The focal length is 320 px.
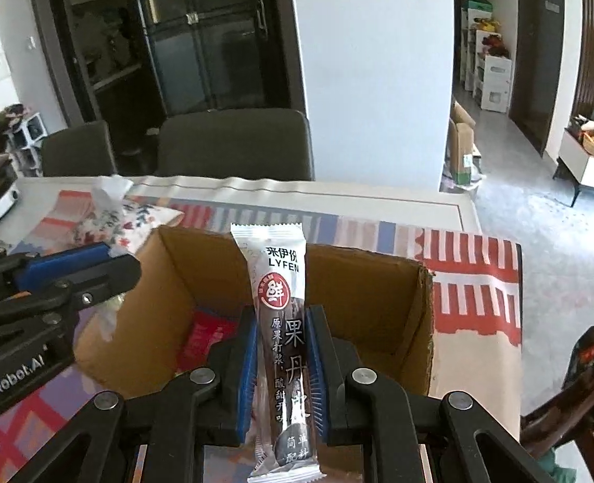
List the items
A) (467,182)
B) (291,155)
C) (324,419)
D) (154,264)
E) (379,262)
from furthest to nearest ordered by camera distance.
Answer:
(467,182), (291,155), (154,264), (379,262), (324,419)

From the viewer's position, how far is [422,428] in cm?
6.5

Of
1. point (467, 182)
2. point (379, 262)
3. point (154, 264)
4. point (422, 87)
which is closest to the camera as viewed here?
point (379, 262)

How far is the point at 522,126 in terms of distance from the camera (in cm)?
236.8

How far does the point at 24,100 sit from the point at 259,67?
1799mm

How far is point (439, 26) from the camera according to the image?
894mm

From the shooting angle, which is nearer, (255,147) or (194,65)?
(255,147)

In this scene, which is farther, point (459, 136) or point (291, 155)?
point (459, 136)

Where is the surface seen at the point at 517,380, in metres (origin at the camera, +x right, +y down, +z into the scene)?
(0.249, 0.158, 0.274)

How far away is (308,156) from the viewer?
2.020ft

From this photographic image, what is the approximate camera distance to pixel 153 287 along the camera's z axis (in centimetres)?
27.4

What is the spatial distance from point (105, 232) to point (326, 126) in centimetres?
106.4

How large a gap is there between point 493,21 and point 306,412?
158.96 inches

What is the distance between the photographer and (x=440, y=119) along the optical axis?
114.4 centimetres

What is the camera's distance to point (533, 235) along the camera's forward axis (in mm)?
1418

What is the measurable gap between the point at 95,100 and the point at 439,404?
2383 mm

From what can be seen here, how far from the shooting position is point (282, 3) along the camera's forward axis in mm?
962

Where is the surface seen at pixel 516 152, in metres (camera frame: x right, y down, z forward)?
(1.772, -0.682, 2.065)

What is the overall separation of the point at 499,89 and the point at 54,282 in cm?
362.7

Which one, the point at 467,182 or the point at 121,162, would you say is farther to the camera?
the point at 121,162

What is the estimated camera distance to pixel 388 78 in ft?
3.57

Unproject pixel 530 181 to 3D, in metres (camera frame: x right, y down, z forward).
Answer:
(1.626, -0.391, 1.766)

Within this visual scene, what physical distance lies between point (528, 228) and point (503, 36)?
2.44 m
